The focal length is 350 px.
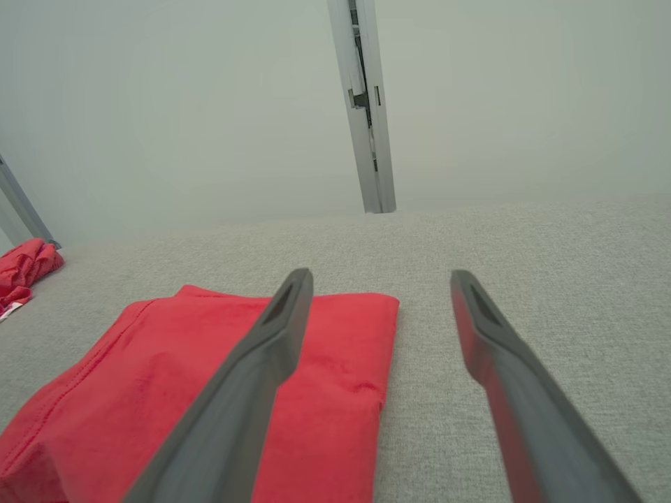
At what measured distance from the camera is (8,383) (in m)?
0.311

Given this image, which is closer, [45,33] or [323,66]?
[323,66]

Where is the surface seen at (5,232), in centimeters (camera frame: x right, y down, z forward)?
(-84.6, -4.8, 93.1)

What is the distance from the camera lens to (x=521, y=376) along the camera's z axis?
0.069 metres

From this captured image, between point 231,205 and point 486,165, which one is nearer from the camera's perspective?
point 486,165

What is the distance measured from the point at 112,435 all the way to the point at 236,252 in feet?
0.844

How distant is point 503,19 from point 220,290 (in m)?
0.621

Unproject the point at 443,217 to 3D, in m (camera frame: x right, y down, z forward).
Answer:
(0.136, -0.042, 0.424)

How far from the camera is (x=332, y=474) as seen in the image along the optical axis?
0.165 metres

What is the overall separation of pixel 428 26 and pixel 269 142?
38.7cm

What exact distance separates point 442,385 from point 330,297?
10.7cm

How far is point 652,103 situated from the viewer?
555mm

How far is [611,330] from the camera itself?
0.728 feet

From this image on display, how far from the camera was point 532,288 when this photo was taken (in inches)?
10.77

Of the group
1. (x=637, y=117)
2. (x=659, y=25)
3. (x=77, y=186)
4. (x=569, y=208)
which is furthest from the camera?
(x=77, y=186)

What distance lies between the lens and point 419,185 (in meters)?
0.734

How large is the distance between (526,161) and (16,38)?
44.37 inches

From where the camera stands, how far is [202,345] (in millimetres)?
251

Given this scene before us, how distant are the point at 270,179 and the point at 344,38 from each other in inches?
13.12

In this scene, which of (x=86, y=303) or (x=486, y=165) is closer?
(x=86, y=303)

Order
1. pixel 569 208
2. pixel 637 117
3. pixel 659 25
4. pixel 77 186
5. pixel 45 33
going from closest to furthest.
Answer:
pixel 569 208 < pixel 659 25 < pixel 637 117 < pixel 45 33 < pixel 77 186

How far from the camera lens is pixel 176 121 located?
0.792m

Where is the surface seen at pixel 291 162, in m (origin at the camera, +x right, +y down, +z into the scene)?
(-0.097, -0.198, 0.778)
